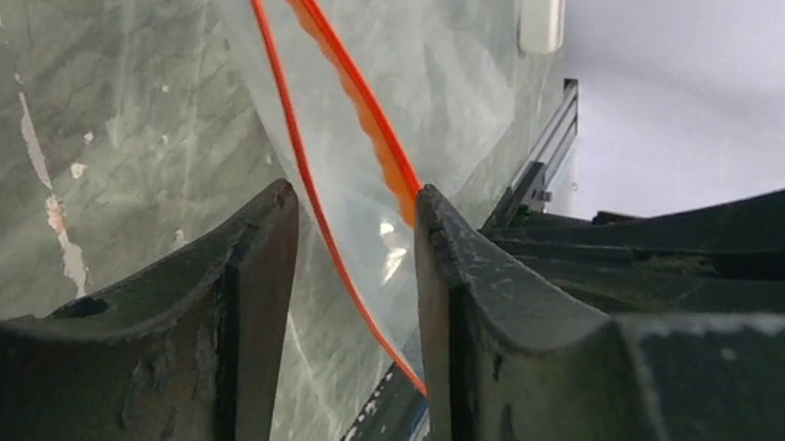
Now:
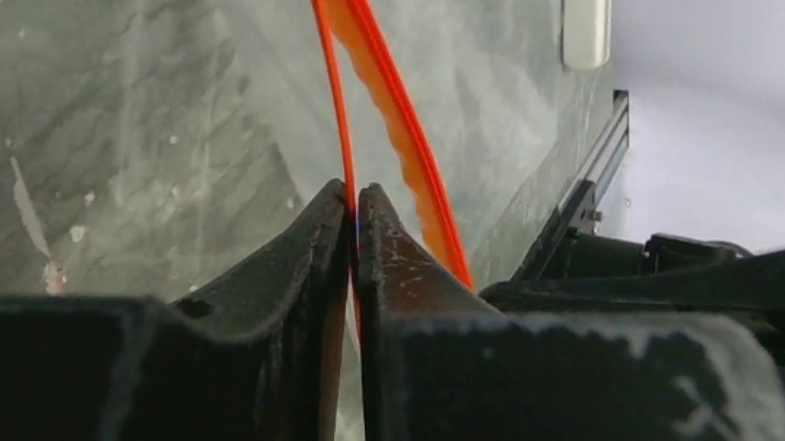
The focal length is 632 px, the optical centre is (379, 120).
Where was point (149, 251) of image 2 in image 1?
[140, 193]
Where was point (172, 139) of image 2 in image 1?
[164, 88]
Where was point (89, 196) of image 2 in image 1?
[88, 135]
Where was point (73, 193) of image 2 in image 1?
[74, 131]
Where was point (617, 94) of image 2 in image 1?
[567, 82]
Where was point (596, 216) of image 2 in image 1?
[545, 197]
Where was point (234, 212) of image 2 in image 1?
[218, 162]
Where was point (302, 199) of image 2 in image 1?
[280, 156]
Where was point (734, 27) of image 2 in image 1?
[678, 20]
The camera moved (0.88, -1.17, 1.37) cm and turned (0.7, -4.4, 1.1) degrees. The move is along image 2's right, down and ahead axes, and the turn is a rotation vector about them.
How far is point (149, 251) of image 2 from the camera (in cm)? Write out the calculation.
Same point in image 1: (140, 193)
Lens distortion: small
Corrected for the turn = (140, 193) rotated by (-0.7, 4.4, -1.1) degrees = (195, 203)
Disparity in y = 203 − 251 = -48 px
Pixels from centre = 203 − 120 = 83 px
Depth = (focal length × move down − pixels from centre × move ahead) ÷ disparity = (632 × (-1.17) − 83 × 1.37) ÷ (-48) = (-739.44 − 113.71) ÷ (-48) = -853.15 ÷ (-48) = 17.8 cm
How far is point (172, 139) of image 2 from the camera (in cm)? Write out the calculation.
Same point in image 1: (164, 88)
Lens distortion: small
Corrected for the turn = (164, 88) rotated by (-0.7, 4.4, -1.1) degrees = (216, 100)
Disparity in x = 216 − 172 = 44 px
Pixels from centre = 216 − 379 = -163 px
Depth = (focal length × move right − pixels from centre × move ahead) ÷ disparity = (632 × 0.88 − (-163) × 1.37) ÷ 44 = (556.16 − (-223.31)) ÷ 44 = 779.47 ÷ 44 = 17.7 cm
